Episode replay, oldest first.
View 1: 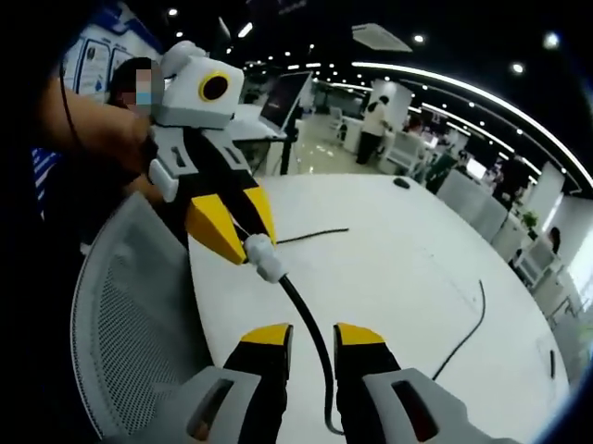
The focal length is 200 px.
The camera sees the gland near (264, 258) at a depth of 12 cm.
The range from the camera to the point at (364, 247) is 47 cm.
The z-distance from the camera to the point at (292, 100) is 54 cm.
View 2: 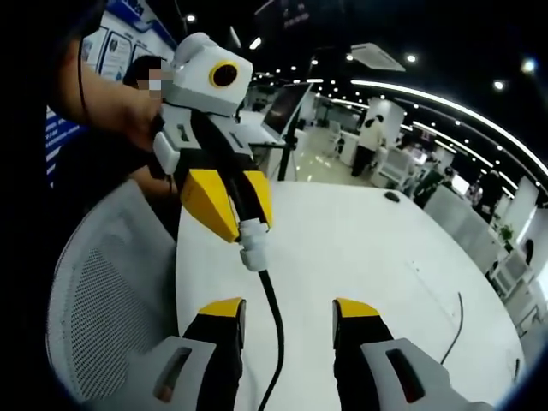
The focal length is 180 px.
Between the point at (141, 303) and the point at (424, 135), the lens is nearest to the point at (141, 303).
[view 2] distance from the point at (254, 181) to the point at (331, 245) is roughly 36 cm
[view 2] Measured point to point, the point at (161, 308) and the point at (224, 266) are 15 cm apart.
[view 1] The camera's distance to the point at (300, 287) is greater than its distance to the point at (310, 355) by 10 cm.
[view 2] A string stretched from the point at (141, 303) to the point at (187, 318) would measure 8 cm.
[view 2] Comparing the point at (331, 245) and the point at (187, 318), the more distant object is the point at (331, 245).
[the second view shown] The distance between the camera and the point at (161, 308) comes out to 21 cm.
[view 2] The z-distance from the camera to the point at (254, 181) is 13 cm.
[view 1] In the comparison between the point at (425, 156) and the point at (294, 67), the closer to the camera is the point at (425, 156).
